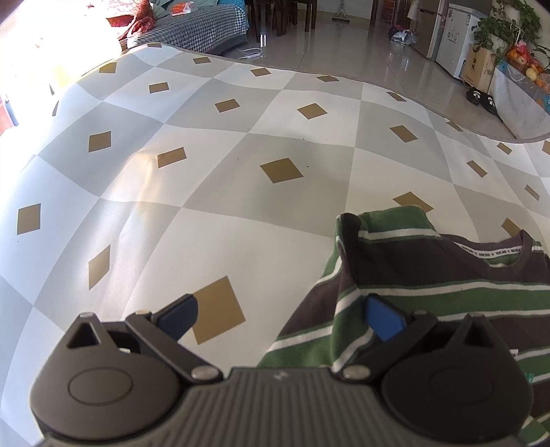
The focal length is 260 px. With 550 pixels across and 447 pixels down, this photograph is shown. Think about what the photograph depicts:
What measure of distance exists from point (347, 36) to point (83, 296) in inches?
122.15

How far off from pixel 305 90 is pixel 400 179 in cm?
30.5

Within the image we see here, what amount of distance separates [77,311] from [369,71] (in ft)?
6.271

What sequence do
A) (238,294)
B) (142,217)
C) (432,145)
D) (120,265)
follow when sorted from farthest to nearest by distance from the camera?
(432,145) > (142,217) > (120,265) > (238,294)

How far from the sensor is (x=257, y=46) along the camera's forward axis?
152.8 centimetres

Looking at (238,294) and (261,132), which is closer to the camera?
(238,294)

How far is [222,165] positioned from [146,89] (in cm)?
33.3

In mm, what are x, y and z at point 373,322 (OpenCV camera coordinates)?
(49, 45, 122)

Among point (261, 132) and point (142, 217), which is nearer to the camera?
point (142, 217)

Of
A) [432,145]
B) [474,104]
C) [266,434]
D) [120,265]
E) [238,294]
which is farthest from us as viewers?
[474,104]

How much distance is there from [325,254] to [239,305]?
88mm

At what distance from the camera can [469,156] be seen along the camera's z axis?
1.336 feet

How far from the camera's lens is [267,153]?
1.123 ft

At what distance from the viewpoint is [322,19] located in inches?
110.10

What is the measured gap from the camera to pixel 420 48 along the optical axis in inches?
77.49

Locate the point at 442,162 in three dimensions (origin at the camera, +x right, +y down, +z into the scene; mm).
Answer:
(281, -129, 367)

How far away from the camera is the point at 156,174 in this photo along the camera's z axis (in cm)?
31.7

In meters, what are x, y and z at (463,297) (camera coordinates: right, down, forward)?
(0.169, 0.056, 0.188)

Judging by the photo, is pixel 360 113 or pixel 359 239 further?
pixel 360 113

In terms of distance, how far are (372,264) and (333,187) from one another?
12.6cm

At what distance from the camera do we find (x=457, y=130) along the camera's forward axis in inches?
18.79

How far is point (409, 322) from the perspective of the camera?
0.301 feet

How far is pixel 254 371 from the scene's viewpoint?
0.062 m
